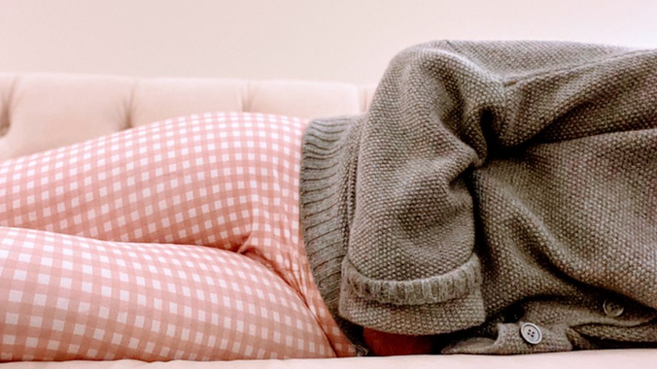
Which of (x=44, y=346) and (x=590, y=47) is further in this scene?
(x=590, y=47)

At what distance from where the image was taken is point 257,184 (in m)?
0.77

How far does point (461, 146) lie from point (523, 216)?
0.11 m

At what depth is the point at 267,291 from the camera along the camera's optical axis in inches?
27.4

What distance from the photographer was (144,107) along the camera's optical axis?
1041 millimetres

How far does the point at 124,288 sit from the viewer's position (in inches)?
23.2

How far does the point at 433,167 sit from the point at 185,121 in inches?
13.9

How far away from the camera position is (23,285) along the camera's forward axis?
537 millimetres

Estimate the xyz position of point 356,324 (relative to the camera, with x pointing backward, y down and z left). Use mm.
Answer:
(-725, 173, -34)

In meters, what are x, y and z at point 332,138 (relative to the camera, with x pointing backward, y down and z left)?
(-0.83, -0.06, -0.01)

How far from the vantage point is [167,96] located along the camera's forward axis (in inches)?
41.3

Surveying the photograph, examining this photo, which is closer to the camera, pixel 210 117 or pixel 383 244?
pixel 383 244

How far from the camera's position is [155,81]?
1079 millimetres

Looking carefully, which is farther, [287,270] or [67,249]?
[287,270]

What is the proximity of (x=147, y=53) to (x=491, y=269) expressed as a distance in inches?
35.5

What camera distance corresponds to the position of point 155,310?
0.60 m

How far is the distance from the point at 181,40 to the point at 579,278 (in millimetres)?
942

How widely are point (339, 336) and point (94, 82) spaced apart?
2.16 feet

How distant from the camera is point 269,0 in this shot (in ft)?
4.17

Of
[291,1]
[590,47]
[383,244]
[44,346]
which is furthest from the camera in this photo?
[291,1]

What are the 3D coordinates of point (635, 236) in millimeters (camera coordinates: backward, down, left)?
(-672, 58, -338)

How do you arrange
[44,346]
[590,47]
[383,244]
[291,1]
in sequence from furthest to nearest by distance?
[291,1] → [590,47] → [383,244] → [44,346]

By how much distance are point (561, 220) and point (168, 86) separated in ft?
2.30
